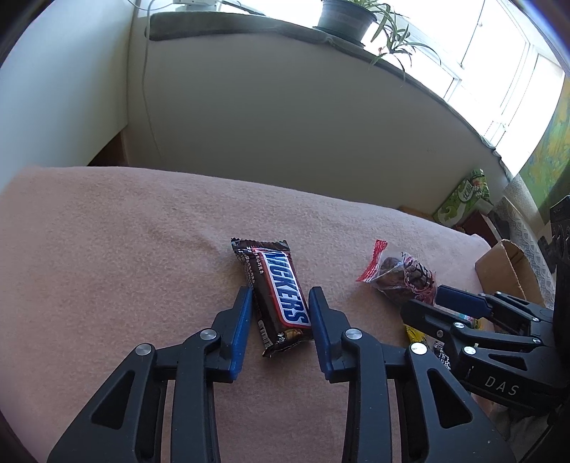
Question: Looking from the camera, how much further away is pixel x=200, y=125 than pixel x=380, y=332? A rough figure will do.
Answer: ~365 millimetres

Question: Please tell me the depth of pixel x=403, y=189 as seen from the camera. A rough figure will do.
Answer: ~702 millimetres

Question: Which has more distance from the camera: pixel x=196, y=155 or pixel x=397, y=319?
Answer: Pixel x=196, y=155

